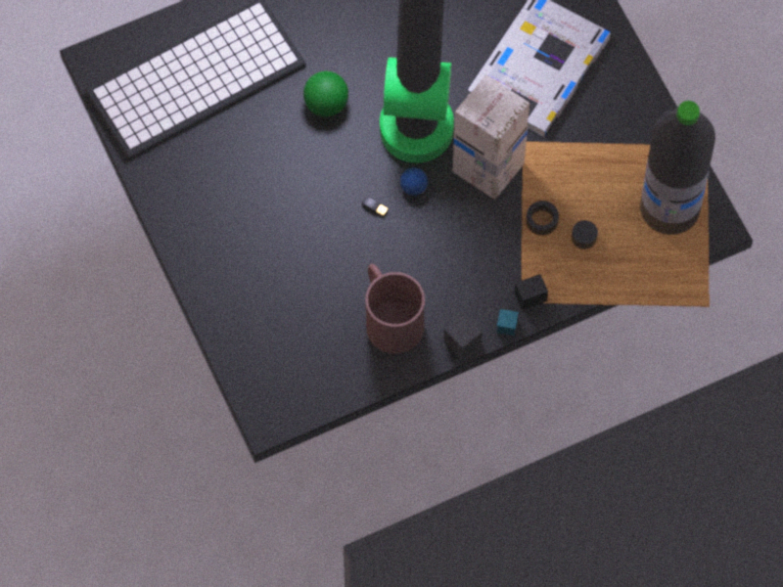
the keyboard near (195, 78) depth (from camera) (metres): 4.56
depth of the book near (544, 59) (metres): 4.57
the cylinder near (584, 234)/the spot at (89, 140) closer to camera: cylinder near (584, 234)
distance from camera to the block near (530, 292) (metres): 4.40
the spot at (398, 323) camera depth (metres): 4.42
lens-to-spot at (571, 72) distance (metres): 4.56
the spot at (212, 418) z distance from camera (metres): 5.17
